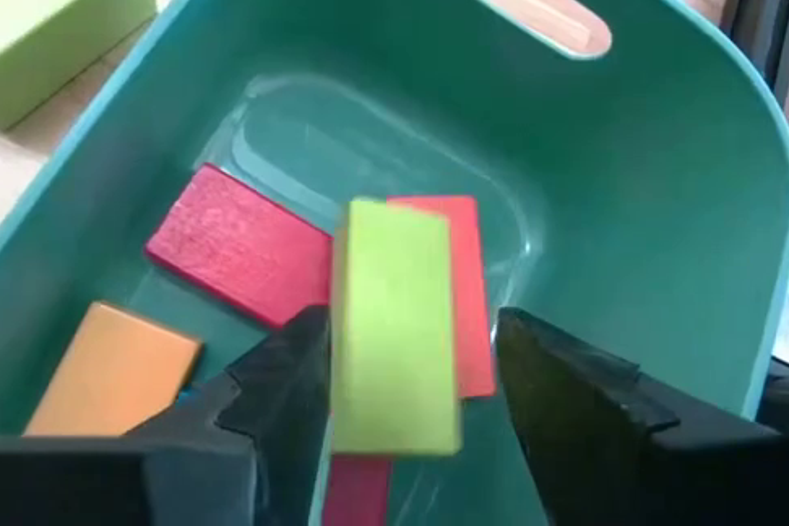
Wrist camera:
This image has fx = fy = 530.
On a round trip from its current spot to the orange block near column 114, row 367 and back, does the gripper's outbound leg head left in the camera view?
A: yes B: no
A
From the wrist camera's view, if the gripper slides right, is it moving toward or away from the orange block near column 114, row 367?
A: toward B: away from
B
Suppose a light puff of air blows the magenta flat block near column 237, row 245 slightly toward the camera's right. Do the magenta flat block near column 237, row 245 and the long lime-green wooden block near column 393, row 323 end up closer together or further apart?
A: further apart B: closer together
B
